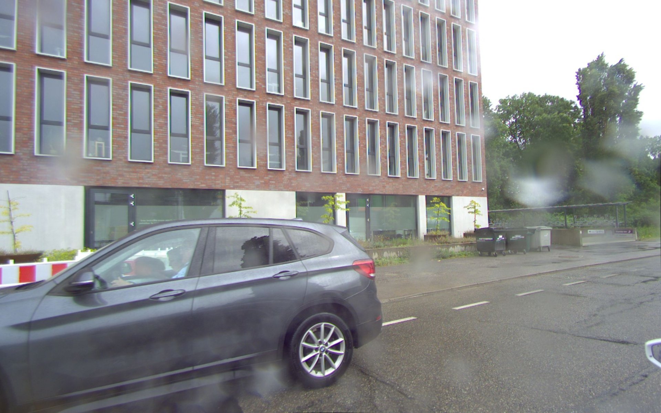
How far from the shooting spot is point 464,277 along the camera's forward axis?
364 inches

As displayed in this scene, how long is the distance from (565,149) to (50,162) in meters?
60.7

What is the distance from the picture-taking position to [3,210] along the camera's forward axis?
9.56 metres

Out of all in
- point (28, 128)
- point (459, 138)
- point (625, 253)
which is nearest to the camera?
point (28, 128)

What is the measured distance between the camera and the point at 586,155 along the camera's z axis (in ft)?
189

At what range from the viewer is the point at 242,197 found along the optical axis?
1354 cm

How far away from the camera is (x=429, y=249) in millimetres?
15327

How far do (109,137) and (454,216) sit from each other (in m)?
18.1

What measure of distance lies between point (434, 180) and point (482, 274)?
11.3 meters

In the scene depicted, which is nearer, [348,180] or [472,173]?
[348,180]

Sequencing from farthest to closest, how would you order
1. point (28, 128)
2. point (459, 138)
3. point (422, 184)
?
point (459, 138) > point (422, 184) > point (28, 128)

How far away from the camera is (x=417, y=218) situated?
64.2 ft

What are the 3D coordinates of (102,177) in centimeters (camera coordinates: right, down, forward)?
(-836, -110, 1231)

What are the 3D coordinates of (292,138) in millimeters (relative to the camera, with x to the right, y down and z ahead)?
(-1923, -3160, 15895)

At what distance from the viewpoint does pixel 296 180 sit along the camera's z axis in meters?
15.9

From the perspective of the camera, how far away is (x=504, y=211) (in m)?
52.3

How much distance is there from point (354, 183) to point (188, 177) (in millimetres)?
7895

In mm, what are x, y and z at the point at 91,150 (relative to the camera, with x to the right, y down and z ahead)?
(-8887, -2083, 12468)

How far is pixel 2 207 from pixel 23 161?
5.03 feet

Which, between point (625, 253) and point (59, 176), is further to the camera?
point (625, 253)

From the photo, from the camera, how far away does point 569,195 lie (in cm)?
5195

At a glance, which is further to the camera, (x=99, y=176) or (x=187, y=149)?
(x=187, y=149)

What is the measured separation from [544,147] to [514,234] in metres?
45.1
